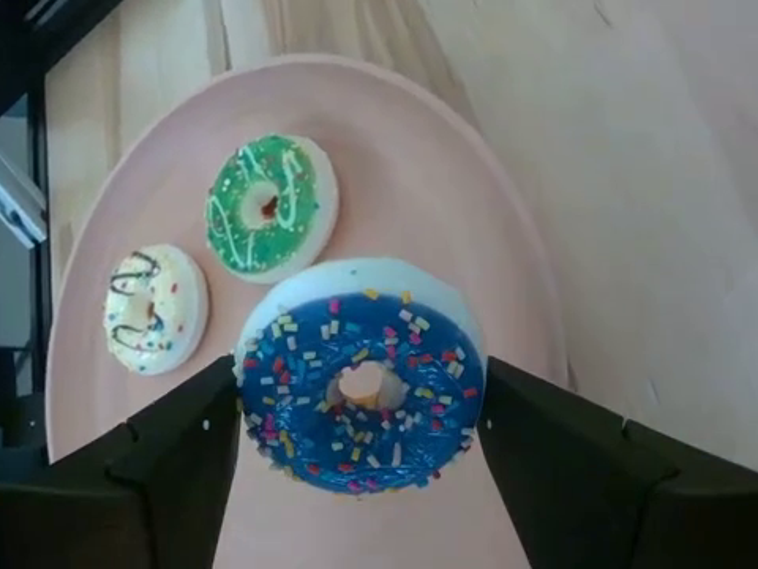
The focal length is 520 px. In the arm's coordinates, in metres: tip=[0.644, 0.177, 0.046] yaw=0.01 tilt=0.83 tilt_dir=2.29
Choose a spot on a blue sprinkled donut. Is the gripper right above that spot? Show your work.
Blue sprinkled donut: pixel (360, 375)
Spot straight below the gripper: (357, 375)
Error right in the picture: about 0.007 m
Error up in the picture: about -0.001 m
Picture right, in the arm's axes = (cos(yaw), sin(yaw)) = (cos(0.01), sin(0.01)) = (1.000, 0.010)
Picture up, in the arm's axes = (-sin(yaw), cos(yaw)) = (-0.010, 1.000)
Move = error right * picture right + error up * picture up = 0.007 * (1.000, 0.010) + (-0.001) * (-0.010, 1.000) = (0.007, -0.001) m
Target = tip + move = (0.644, 0.177) + (0.007, -0.001) = (0.651, 0.176) m
Distance to move = sqrt(0.007^2 + (-0.001)^2) = 0.007 m
Lined up (within 0.02 m)? 0.007 < 0.02, so yes
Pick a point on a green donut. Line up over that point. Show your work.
Green donut: pixel (272, 206)
Spot straight below the gripper: (357, 375)
Error right in the picture: about -0.042 m
Error up in the picture: about 0.056 m
Picture right, in the arm's axes = (cos(yaw), sin(yaw)) = (cos(0.01), sin(0.01)) = (1.000, 0.010)
Picture up, in the arm's axes = (-sin(yaw), cos(yaw)) = (-0.010, 1.000)
Move = error right * picture right + error up * picture up = -0.042 * (1.000, 0.010) + 0.056 * (-0.010, 1.000) = (-0.043, 0.056) m
Target = tip + move = (0.644, 0.177) + (-0.043, 0.056) = (0.601, 0.233) m
Distance to move = sqrt((-0.043)^2 + 0.056^2) = 0.071 m
Lined up before moving (within 0.02 m)? 0.071 >= 0.02, so no
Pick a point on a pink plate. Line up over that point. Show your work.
Pink plate: pixel (495, 252)
Spot straight below the gripper: (357, 375)
Error right in the picture: about 0.024 m
Error up in the picture: about 0.030 m
Picture right, in the arm's axes = (cos(yaw), sin(yaw)) = (cos(0.01), sin(0.01)) = (1.000, 0.010)
Picture up, in the arm's axes = (-sin(yaw), cos(yaw)) = (-0.010, 1.000)
Move = error right * picture right + error up * picture up = 0.024 * (1.000, 0.010) + 0.030 * (-0.010, 1.000) = (0.024, 0.030) m
Target = tip + move = (0.644, 0.177) + (0.024, 0.030) = (0.668, 0.207) m
Distance to move = sqrt(0.024^2 + 0.030^2) = 0.038 m
Lined up before moving (within 0.02 m)? 0.038 >= 0.02, so no
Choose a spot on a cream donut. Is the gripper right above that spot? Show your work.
Cream donut: pixel (152, 308)
Spot straight below the gripper: (357, 375)
Error right in the picture: about -0.097 m
Error up in the picture: about 0.028 m
Picture right, in the arm's axes = (cos(yaw), sin(yaw)) = (cos(0.01), sin(0.01)) = (1.000, 0.010)
Picture up, in the arm's axes = (-sin(yaw), cos(yaw)) = (-0.010, 1.000)
Move = error right * picture right + error up * picture up = -0.097 * (1.000, 0.010) + 0.028 * (-0.010, 1.000) = (-0.097, 0.027) m
Target = tip + move = (0.644, 0.177) + (-0.097, 0.027) = (0.547, 0.204) m
Distance to move = sqrt((-0.097)^2 + 0.027^2) = 0.101 m
Lined up (within 0.02 m)? 0.101 >= 0.02, so no
